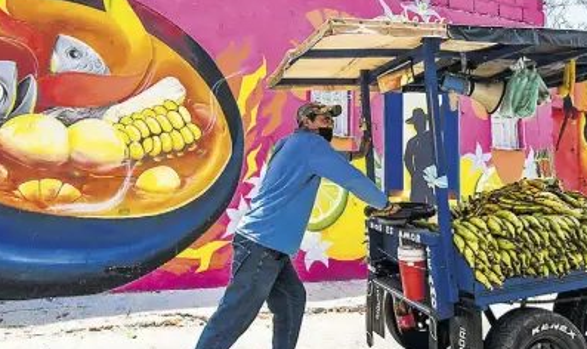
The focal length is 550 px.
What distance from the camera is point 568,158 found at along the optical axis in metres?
10.5

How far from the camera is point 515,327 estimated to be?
11.1ft

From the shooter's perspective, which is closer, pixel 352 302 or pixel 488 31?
pixel 488 31

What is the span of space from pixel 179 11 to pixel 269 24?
1.22m

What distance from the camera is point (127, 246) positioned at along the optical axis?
6.29 m

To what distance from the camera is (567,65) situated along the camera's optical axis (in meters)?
4.41

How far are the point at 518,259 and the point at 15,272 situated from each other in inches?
198

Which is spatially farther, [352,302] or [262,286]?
[352,302]

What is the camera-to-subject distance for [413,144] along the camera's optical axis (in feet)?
26.7

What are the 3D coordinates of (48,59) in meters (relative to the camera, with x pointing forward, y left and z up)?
(5.97, 2.74, 1.28)

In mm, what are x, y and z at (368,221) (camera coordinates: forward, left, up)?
(4573, -626, -387)

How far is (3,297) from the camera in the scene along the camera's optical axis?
581 cm

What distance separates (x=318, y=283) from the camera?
290 inches

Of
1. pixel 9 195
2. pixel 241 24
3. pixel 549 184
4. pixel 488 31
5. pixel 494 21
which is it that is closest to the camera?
pixel 488 31

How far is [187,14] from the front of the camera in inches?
265

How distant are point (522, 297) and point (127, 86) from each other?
4761mm

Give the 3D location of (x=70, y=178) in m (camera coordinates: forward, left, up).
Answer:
(6.02, 2.49, -0.04)

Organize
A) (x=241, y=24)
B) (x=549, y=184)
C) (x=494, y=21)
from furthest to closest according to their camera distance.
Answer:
(x=494, y=21)
(x=241, y=24)
(x=549, y=184)

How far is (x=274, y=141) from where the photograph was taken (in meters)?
7.18

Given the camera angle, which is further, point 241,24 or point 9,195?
point 241,24

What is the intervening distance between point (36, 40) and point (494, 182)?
6872 mm

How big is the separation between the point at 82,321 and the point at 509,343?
4.24 metres

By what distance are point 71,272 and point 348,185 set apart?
3.94 meters
